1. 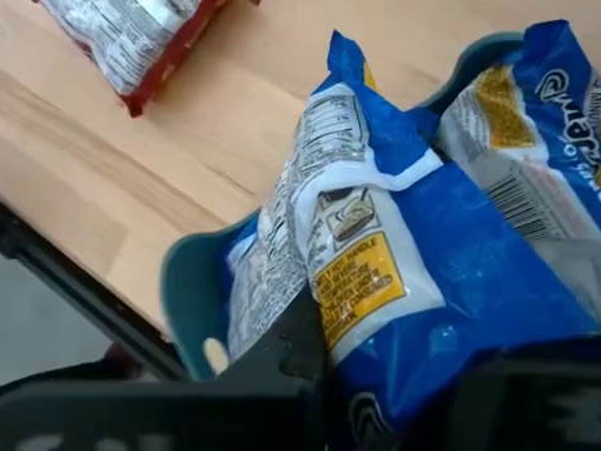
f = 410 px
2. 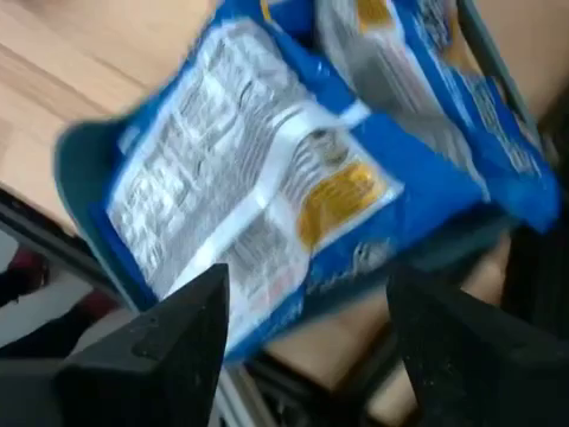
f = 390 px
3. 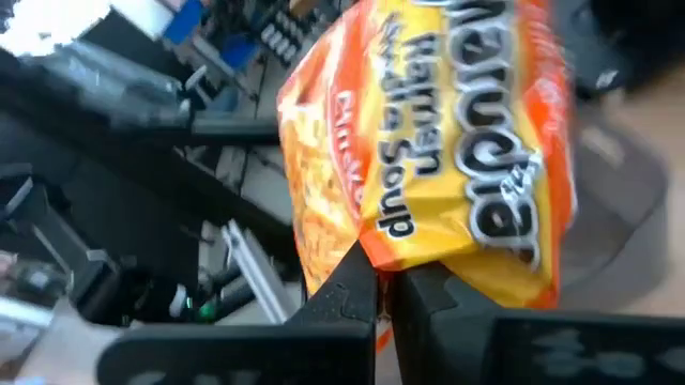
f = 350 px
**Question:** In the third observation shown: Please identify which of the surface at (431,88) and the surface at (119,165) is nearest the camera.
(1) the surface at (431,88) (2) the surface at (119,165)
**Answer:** (1) the surface at (431,88)

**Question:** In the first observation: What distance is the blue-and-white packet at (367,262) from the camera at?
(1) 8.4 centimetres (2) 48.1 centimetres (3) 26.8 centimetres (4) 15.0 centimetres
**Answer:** (1) 8.4 centimetres

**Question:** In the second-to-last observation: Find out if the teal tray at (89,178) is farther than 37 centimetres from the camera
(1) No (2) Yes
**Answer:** (1) No

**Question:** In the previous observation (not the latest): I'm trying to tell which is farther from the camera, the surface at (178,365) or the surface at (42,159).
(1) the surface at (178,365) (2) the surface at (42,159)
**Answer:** (2) the surface at (42,159)

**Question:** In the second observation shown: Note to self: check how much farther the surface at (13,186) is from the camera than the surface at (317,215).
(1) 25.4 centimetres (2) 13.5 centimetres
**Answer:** (2) 13.5 centimetres

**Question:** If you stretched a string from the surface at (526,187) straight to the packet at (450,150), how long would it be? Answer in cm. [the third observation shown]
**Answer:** 2.0 centimetres

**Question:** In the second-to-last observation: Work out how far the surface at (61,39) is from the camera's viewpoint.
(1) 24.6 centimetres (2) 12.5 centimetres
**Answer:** (1) 24.6 centimetres

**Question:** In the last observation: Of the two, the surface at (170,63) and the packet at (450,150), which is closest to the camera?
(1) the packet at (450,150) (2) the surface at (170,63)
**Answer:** (1) the packet at (450,150)

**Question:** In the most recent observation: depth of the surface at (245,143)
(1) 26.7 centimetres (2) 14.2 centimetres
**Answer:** (1) 26.7 centimetres

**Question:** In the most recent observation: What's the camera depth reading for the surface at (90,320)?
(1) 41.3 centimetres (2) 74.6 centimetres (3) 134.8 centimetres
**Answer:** (1) 41.3 centimetres

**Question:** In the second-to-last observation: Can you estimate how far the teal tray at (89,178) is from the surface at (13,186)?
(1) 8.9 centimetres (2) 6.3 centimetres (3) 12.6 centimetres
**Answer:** (3) 12.6 centimetres

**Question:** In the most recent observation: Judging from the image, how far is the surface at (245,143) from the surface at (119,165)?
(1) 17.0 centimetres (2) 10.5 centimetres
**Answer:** (2) 10.5 centimetres

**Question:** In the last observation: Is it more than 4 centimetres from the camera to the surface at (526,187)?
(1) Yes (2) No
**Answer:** (1) Yes

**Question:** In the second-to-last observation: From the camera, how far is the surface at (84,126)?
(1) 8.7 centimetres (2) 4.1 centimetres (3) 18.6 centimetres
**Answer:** (3) 18.6 centimetres

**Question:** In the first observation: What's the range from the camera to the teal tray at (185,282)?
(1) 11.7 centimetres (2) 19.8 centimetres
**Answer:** (2) 19.8 centimetres

